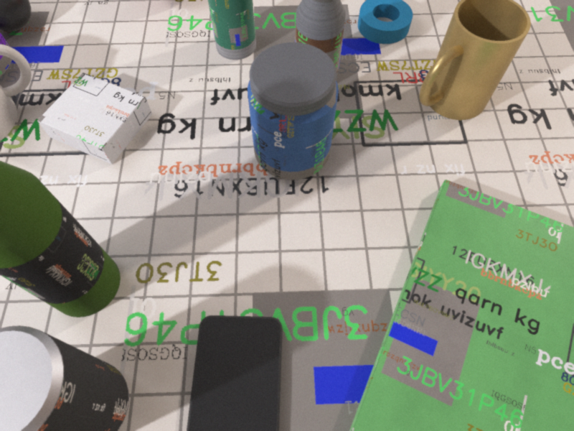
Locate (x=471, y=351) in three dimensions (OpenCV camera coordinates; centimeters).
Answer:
(14.5, 10.7, 34.7)

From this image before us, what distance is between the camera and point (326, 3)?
41.2cm

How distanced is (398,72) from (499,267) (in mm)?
251

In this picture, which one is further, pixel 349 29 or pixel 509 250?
pixel 349 29

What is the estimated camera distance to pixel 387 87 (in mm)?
499

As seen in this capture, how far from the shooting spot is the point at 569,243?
39.0 centimetres

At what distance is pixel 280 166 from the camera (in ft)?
1.367

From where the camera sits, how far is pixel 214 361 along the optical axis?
1.154 ft

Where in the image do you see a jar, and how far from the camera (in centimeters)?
(292, 109), 34.9 centimeters

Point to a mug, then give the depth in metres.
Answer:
(474, 57), 0.405 metres

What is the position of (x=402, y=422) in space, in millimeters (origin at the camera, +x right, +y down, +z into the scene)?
(85, 151, 324)

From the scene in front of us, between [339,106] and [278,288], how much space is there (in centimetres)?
21.7

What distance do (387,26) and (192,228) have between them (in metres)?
0.326

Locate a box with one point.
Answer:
[96, 117]

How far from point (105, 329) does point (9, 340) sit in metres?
0.127

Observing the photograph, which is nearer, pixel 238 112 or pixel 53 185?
pixel 53 185

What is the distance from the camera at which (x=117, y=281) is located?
0.385m

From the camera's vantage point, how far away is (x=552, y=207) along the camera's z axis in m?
0.425

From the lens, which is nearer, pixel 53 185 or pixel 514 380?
pixel 514 380

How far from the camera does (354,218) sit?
0.421 metres
